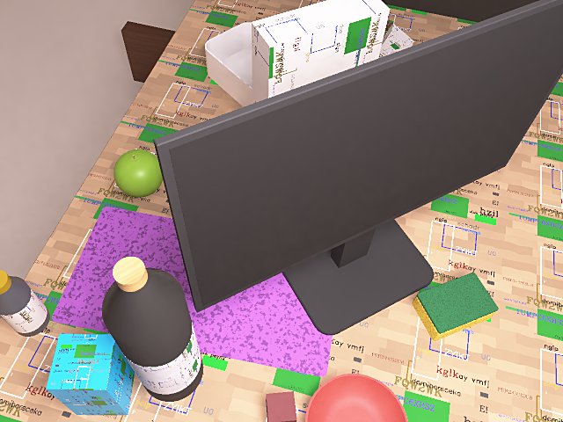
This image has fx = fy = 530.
Input: Of the two, the box at column 91, row 375 and the bottle at column 153, row 329, which one is farther back?
A: the bottle
B: the box
Output: B
Input: Measure the straight-line distance from the sponge at column 454, row 306 to the monitor at column 354, row 166.
A: 32.5 cm
B: 20.7 cm
Output: A
Input: I need to know which is nearer the camera, the sponge at column 454, row 306 or the monitor at column 354, row 166.
A: the monitor
B: the sponge
Output: A
Input: The spot at pixel column 471, row 171 — depth?
A: 79.3 cm
B: 55.7 cm
C: 160.8 cm
D: 112.9 cm
Output: A
Input: Check which of the spot at pixel column 334, row 324 and the spot at pixel column 186, row 47 is farther from the camera.
A: the spot at pixel column 334, row 324
B: the spot at pixel column 186, row 47
Output: B
